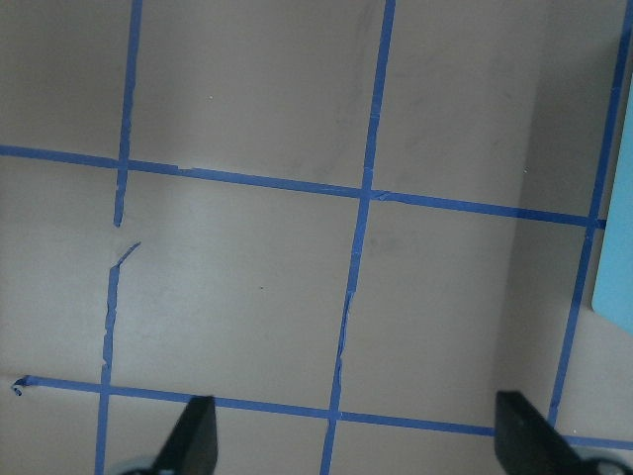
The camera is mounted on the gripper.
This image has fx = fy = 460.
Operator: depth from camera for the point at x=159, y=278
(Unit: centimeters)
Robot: ~47.4 centimeters
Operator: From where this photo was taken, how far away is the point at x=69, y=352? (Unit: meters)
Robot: ~0.482 meters
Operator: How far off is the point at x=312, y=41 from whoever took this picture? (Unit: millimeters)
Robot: ~448 millimeters
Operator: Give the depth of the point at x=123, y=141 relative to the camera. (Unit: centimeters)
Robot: ~45.6 centimeters
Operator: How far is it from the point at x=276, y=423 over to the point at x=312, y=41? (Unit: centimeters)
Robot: ~40.0 centimeters
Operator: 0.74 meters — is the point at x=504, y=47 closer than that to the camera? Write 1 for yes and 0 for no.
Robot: 1
